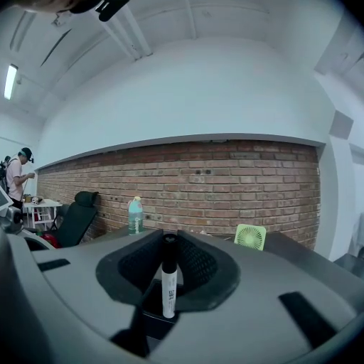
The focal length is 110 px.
### Say which is more distant from the camera: the point at column 93, row 167 or the point at column 115, row 126.
(1) the point at column 93, row 167 (2) the point at column 115, row 126
(1) the point at column 93, row 167

### Say which is more distant from the camera: the point at column 110, row 93 or the point at column 160, row 115.
(1) the point at column 160, row 115 (2) the point at column 110, row 93
(2) the point at column 110, row 93

### Say which is more distant from the camera: the point at column 95, row 130 or the point at column 255, row 185.
(1) the point at column 255, row 185 (2) the point at column 95, row 130
(2) the point at column 95, row 130

### Please tell me the depth of the point at column 186, row 108 as seen from the camera.
(1) 68.1 cm (2) 33.1 cm
(1) 68.1 cm

### What's the 3D distance the point at column 186, row 108 to the point at column 115, row 126?
(1) 113.2 cm (2) 63.6 cm
(2) 63.6 cm

